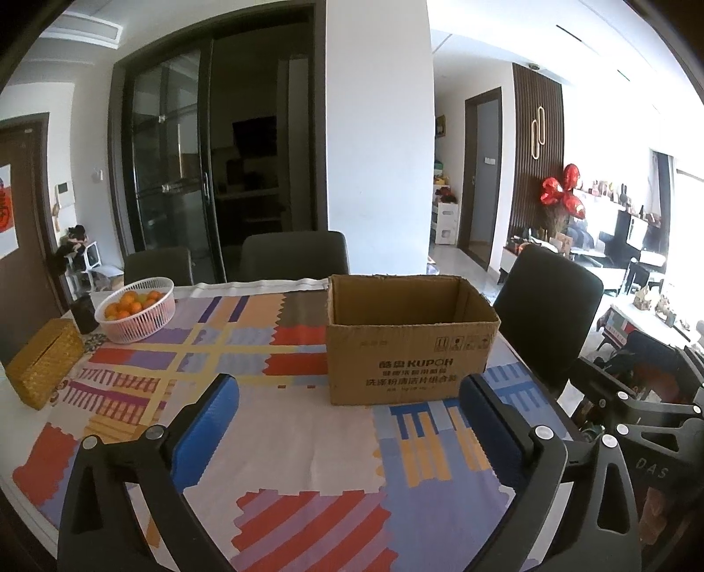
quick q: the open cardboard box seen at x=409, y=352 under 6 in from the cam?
no
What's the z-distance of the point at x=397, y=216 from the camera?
147.3 cm
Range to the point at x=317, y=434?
34.1 cm
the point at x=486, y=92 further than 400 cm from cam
no
